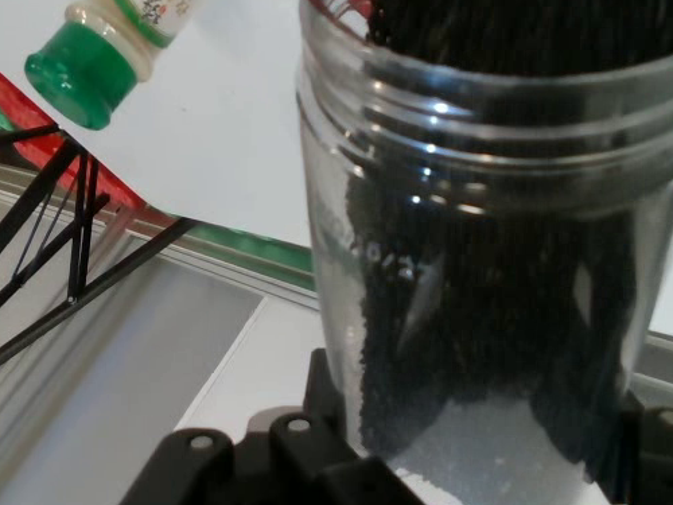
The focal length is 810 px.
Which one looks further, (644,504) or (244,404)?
(244,404)

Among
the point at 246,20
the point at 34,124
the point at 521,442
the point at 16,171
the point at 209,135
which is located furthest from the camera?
the point at 16,171

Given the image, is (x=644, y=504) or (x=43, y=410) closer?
(x=644, y=504)

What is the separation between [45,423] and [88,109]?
839 mm

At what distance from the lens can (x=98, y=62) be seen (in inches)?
11.46

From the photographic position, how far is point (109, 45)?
0.29 meters

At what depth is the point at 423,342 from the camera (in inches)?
5.42

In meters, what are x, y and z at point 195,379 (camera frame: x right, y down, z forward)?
(-0.161, 0.146, 0.929)

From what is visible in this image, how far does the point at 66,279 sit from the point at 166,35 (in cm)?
92.5

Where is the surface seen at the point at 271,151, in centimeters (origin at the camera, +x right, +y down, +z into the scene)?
(-4.1, -6.4, 51.3)

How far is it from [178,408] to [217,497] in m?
0.81

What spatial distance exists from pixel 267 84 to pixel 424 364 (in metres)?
0.32

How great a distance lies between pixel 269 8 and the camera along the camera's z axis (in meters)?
0.37

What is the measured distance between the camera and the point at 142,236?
3.557 ft

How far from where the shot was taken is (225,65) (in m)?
0.45

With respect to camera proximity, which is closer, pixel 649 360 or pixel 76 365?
pixel 649 360

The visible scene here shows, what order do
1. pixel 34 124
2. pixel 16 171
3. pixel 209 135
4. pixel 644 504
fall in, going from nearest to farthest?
pixel 644 504, pixel 209 135, pixel 34 124, pixel 16 171

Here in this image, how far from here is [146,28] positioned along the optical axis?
0.983 feet

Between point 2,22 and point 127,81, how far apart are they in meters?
0.35

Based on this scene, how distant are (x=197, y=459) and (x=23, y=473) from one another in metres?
0.98

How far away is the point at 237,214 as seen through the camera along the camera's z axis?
2.208 ft

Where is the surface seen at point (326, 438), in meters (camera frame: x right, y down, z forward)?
(-0.002, 0.030, 0.132)

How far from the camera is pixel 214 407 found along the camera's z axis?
2.902 ft
